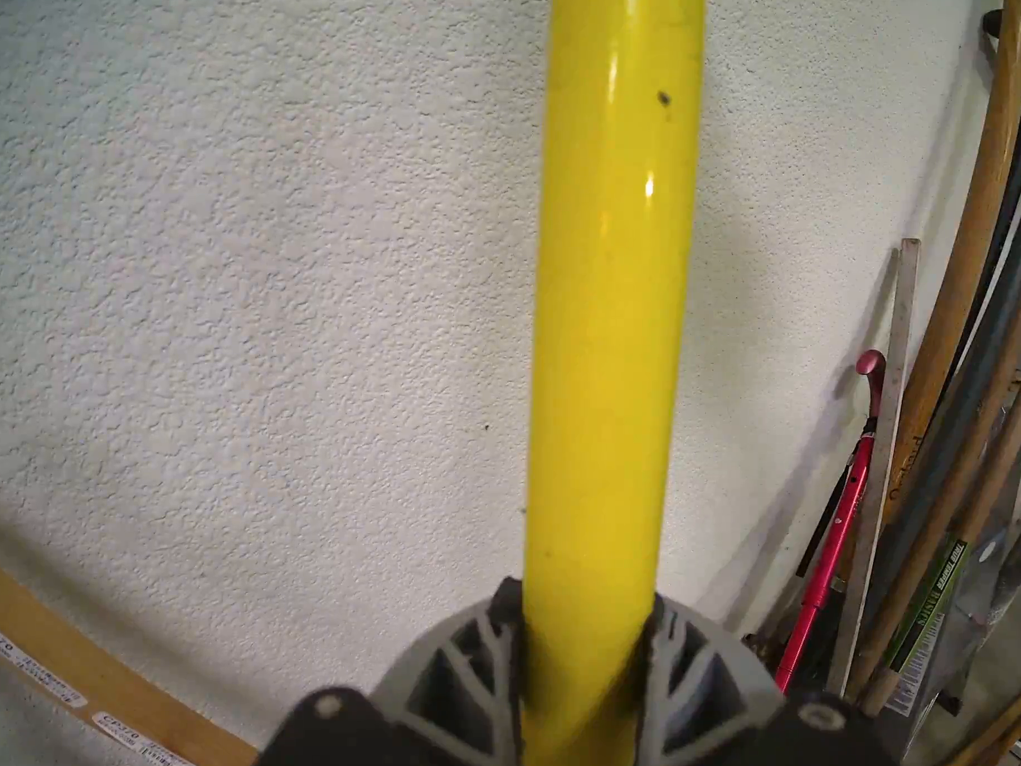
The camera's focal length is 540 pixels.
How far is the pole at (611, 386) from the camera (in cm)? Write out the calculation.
True size ≈ 2.8 cm
Edges: (532, 382), (675, 390)
Size in the image = √((675 − 532)² + (390 − 382)²) = 143 px
Distance = focal length × true size ÷ size in the image = 540 × 2.8 ÷ 143 = 10.6 cm
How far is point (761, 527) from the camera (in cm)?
63.0
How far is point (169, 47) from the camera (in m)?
0.147
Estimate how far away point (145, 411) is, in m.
0.200
